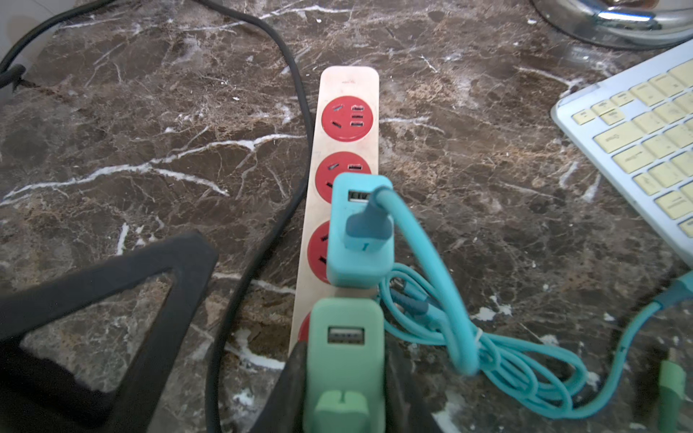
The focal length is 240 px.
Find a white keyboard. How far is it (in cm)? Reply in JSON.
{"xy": [626, 119], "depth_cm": 17.6}
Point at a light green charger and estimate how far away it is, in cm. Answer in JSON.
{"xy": [345, 364], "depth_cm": 7.6}
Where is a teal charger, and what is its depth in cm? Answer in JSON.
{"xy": [352, 190], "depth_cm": 9.8}
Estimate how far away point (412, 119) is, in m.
0.20
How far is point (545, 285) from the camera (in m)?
0.15
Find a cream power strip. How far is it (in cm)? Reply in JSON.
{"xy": [345, 141], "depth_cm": 16.3}
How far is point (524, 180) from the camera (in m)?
0.17
